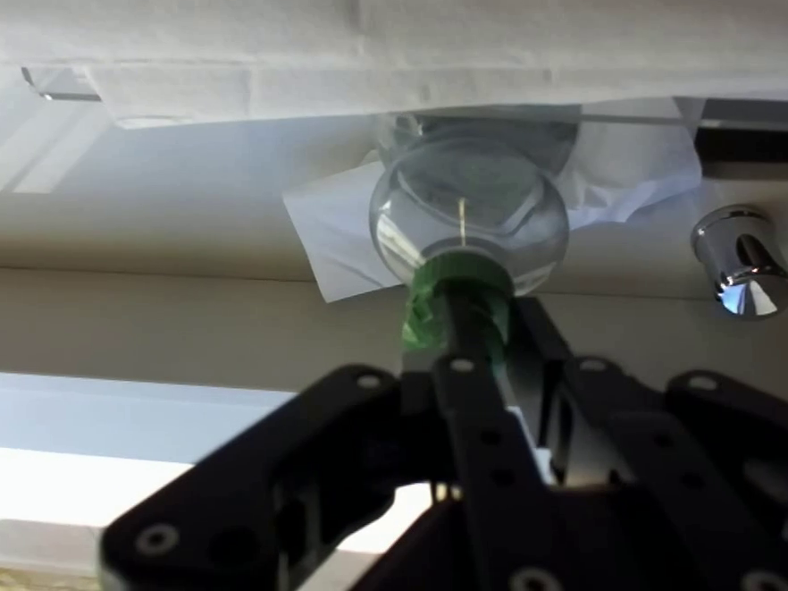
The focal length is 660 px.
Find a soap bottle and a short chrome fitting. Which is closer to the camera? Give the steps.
Soap bottle: pixel (467, 207), depth ≈ 19.5 cm
Short chrome fitting: pixel (749, 264), depth ≈ 37.3 cm
Comparison: 19.5 < 37.3
Closer to the camera: soap bottle
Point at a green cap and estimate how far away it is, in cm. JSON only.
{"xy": [458, 268], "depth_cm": 17.7}
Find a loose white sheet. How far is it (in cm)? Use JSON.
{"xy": [339, 238], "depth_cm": 40.9}
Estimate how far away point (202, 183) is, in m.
0.438
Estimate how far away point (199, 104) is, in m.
0.195
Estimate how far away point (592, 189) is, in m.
0.354
